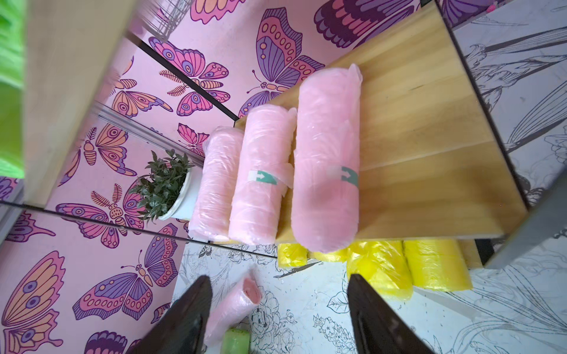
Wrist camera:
To pass between the yellow roll at (x=436, y=261) and the stray pink roll at (x=241, y=301) without going around either, which side of the yellow roll at (x=436, y=261) should the fingers skim past, left or right?
Answer:
Left
Which side of the frame, left or right, would you cut away to lose the stray pink roll at (x=241, y=301) while keeping the yellow roll at (x=436, y=261)?
Answer:
Left
